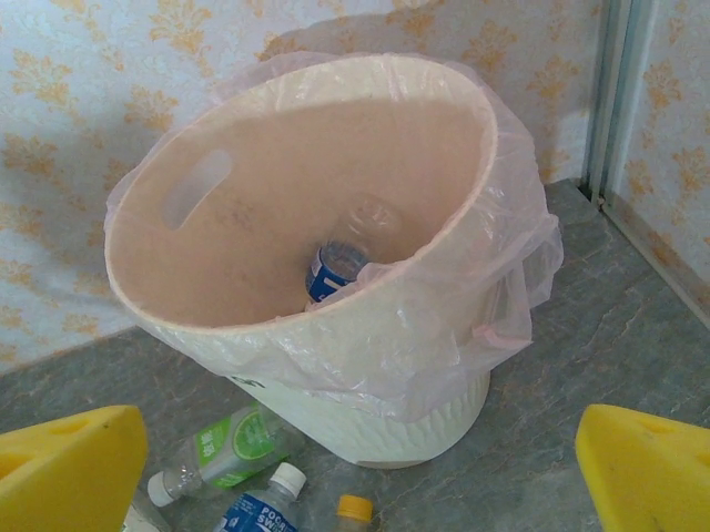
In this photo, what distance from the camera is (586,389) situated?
42.3 centimetres

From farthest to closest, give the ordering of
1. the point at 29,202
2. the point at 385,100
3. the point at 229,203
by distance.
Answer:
the point at 29,202
the point at 229,203
the point at 385,100

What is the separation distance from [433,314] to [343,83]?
247mm

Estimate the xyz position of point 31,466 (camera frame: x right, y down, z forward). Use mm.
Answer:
(-50, 31, 66)

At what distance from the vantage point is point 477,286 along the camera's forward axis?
214 mm

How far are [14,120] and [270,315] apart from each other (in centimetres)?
32.0

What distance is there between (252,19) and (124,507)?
0.42 m

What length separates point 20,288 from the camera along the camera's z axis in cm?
57.8

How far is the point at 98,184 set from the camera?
49.3 centimetres

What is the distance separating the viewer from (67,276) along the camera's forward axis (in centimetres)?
57.8

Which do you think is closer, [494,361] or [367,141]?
[494,361]

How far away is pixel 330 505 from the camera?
0.42 m

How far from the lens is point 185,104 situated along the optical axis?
1.467 ft

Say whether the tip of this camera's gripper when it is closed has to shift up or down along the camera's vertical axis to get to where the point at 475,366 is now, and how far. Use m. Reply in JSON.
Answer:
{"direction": "down", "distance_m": 0.023}

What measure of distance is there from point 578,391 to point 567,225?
227 millimetres

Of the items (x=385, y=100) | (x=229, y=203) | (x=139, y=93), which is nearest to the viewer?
(x=385, y=100)

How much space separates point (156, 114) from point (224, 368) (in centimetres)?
33.6

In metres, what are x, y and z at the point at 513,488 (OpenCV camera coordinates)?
(0.138, 0.203, 0.387)

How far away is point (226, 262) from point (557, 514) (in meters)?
0.37

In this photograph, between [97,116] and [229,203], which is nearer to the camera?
[229,203]

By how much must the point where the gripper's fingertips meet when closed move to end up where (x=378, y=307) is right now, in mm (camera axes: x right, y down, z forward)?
(8, -15, 98)

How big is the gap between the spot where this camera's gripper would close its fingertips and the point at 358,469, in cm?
38.4

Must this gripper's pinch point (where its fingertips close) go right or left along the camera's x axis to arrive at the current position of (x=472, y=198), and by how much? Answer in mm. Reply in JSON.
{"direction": "right", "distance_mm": 54}

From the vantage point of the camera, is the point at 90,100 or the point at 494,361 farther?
the point at 90,100

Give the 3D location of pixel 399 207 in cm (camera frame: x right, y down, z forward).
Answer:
(4.2, -5.7, 45.0)

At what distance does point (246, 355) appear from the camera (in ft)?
0.67

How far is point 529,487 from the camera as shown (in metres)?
0.38
